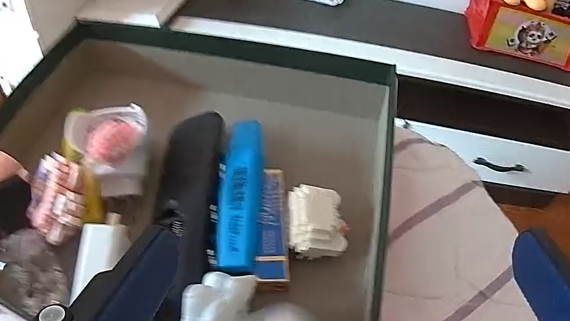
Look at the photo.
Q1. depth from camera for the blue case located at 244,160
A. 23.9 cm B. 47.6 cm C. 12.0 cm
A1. A

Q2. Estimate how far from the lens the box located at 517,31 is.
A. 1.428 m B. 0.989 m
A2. B

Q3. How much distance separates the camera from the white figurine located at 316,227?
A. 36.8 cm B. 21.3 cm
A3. B

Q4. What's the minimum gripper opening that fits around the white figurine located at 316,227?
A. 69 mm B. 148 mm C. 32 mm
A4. C

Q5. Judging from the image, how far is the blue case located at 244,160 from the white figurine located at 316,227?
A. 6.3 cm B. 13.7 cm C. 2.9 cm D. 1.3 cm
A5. A

